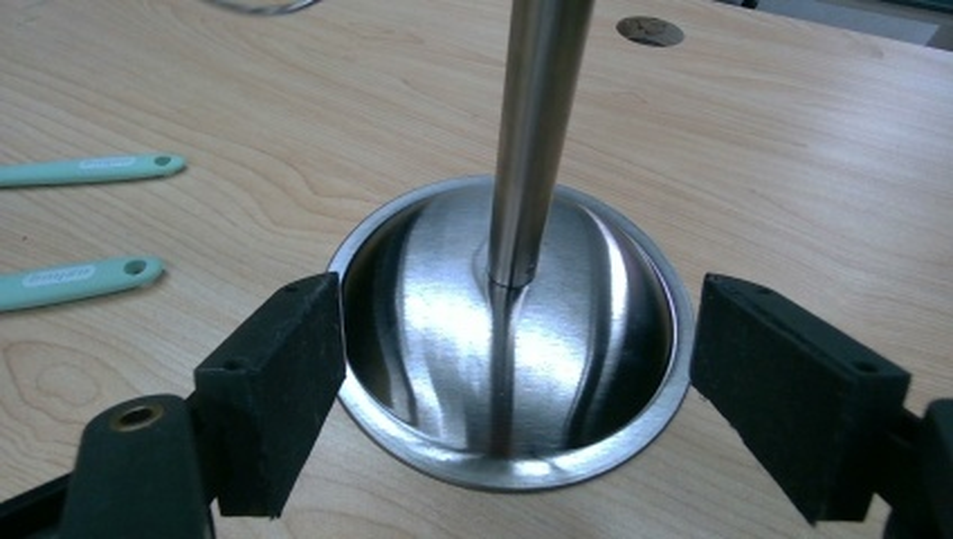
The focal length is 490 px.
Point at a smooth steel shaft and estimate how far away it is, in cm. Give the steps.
Pixel: (524, 151)
Edges: (501, 134), (561, 146)
Span in the image = √((561 − 501)² + (146 − 134)²) = 61 px
Physical span ≈ 1.6 cm
Depth = focal length × physical span / span in the image = 490 × 1.6 / 61 = 12.9 cm
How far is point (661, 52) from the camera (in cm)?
33.6
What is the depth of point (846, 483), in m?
0.068
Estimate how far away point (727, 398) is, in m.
0.091
